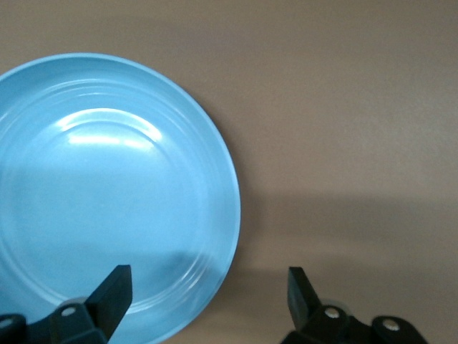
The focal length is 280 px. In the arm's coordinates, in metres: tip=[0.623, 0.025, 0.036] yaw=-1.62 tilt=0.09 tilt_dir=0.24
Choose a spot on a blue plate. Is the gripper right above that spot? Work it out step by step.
Blue plate: at (118, 173)
Spot straight below the gripper: (215, 259)
Offset right in the image ≈ -0.068 m
Offset up in the image ≈ 0.060 m
Image right, in the arm's axes = (cos(yaw), sin(yaw)) = (cos(-1.62), sin(-1.62)) = (-0.049, -0.999)
Image up, in the arm's axes = (-sin(yaw), cos(yaw)) = (0.999, -0.049)
Move = offset right · image right + offset up · image up = -0.068 · (-0.049, -0.999) + 0.060 · (0.999, -0.049) = (0.063, 0.065) m
Target = tip + move = (0.623, 0.025) + (0.063, 0.065) = (0.686, 0.090) m
Distance to move = √(0.063² + 0.065²) = 0.091 m
Lined up (within 0.02 m)? 0.091 ≥ 0.02, so no
